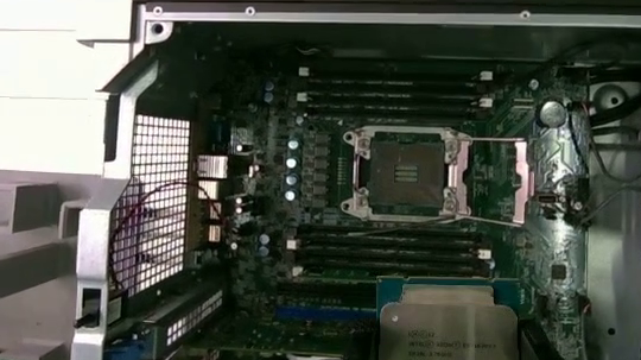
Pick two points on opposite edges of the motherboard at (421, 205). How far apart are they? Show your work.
True size ~ 28.5 cm
Endpoints: (222, 204), (584, 207)
Size in the image = sqrt((584 - 222)**2 + (207 - 204)**2) = 362 px
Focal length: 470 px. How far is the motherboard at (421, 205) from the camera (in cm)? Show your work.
Depth = focal length * true size / size in the image = 470 * 28.5 / 362 = 37.0 cm
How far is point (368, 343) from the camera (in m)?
0.13
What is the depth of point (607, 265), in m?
0.37
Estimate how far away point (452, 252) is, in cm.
36.5
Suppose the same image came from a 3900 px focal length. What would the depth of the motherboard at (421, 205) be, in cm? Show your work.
Depth = focal length * true size / size in the image = 3900 * 28.5 / 362 = 307.0 cm
